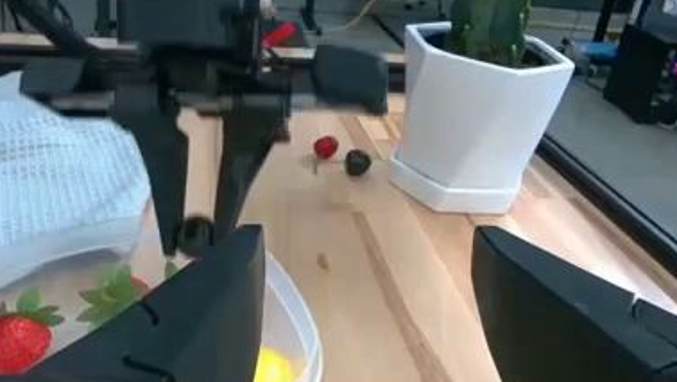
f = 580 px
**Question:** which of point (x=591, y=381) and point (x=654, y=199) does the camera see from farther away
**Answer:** point (x=654, y=199)

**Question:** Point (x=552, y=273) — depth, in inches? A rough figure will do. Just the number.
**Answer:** 3

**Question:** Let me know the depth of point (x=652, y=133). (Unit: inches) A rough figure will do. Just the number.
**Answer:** 117

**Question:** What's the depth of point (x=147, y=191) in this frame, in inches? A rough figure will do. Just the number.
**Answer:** 18

